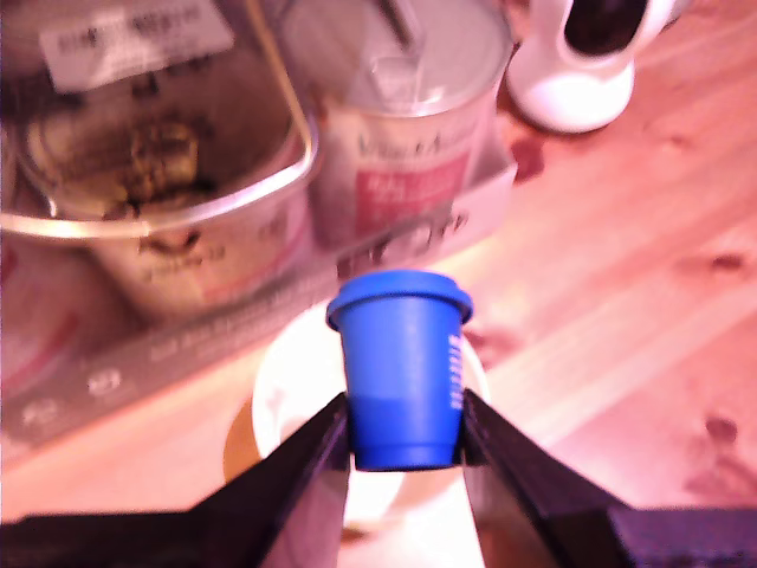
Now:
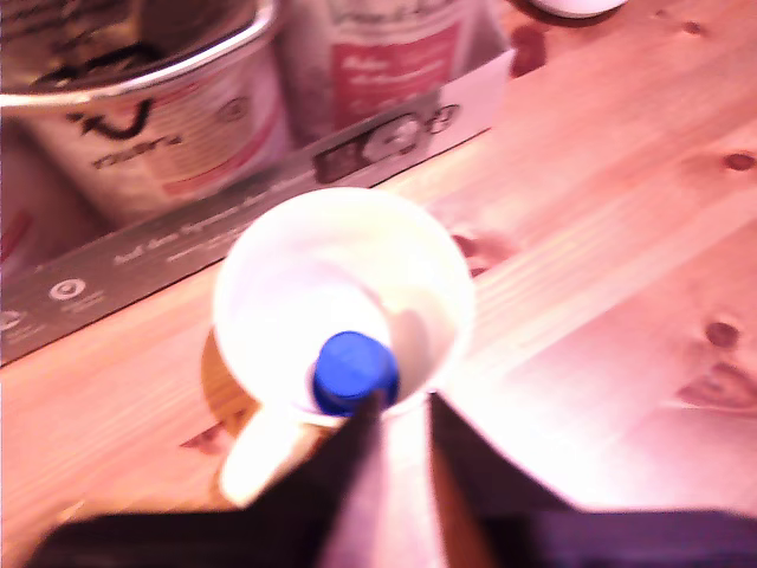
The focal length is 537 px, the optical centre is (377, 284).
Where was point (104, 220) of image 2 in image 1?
[144, 320]
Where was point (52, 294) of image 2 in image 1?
[91, 387]
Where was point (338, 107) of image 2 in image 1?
[360, 218]
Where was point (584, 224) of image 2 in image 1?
[586, 321]
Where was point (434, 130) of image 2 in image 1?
[445, 236]
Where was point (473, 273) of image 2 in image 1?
[485, 366]
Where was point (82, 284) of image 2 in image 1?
[118, 377]
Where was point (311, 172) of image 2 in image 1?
[335, 275]
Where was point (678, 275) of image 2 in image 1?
[677, 371]
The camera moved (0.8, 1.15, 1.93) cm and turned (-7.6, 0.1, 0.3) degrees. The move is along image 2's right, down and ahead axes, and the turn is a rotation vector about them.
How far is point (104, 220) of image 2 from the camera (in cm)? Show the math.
Same point in image 1: (144, 320)
Lens distortion: small
With the camera's turn undone = (144, 320) rotated by (7.6, -0.1, -0.3) degrees = (143, 250)
Disparity in x = 143 − 104 = 39 px
Pixels from centre = 143 − 377 = -234 px
Depth = (focal length × move right − pixels from centre × move ahead) / disparity = (537 × 0.8 − (-234) × 1.93) / 39 = (429.6 − (-451.62)) / 39 = 881.22 / 39 = 22.6 cm
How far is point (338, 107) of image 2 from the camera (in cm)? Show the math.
Same point in image 1: (360, 218)
Lens distortion: small
With the camera's turn undone = (360, 218) rotated by (7.6, -0.1, -0.3) degrees = (358, 144)
Disparity in y = 144 − 107 = 37 px
Pixels from centre = 144 − 284 = -140 px
Depth = (focal length × move down − pixels from centre × move ahead) / disparity = (537 × 1.15 − (-140) × 1.93) / 37 = (617.55 − (-270.2)) / 37 = 887.75 / 37 = 24.0 cm
